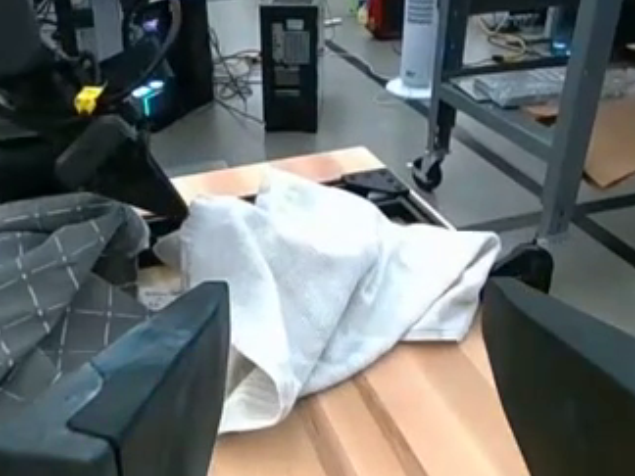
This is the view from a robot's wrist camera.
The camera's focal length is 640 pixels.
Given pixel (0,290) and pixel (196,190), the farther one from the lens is pixel (196,190).
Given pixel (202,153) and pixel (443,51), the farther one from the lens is pixel (202,153).
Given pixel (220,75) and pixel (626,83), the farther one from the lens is pixel (220,75).
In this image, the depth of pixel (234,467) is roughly 0.44 metres.
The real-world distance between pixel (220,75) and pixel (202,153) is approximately 0.94 metres.
